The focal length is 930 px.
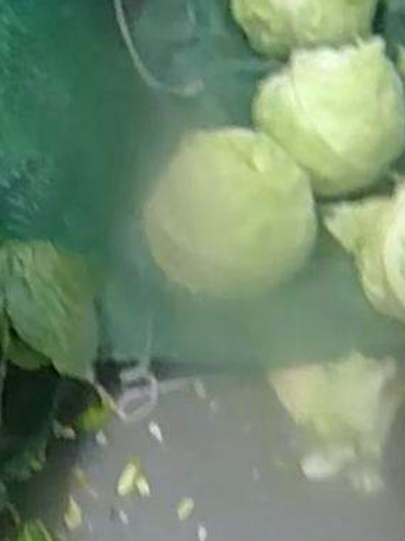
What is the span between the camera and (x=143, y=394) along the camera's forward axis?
24.89 inches

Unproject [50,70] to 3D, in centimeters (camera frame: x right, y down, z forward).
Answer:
(-11.1, -14.4, 70.9)

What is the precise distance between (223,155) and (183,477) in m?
0.221

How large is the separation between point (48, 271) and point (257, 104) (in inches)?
10.36

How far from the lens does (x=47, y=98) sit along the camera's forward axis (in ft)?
2.306

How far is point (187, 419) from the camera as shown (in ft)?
2.004

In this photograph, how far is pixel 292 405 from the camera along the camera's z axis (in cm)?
60.7

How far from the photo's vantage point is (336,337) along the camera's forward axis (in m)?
0.645

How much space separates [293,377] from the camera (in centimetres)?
62.5

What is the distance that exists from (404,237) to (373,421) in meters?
0.121

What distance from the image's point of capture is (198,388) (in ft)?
2.052

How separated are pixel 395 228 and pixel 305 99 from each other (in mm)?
149

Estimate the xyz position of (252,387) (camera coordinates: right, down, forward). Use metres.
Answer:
(0.034, 0.078, 0.620)

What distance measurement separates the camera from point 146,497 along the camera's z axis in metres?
0.567

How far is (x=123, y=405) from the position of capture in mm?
629

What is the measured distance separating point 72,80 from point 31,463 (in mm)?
291

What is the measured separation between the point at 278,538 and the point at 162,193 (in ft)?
0.862

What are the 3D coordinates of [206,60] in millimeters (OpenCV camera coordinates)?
(3, -196, 919)
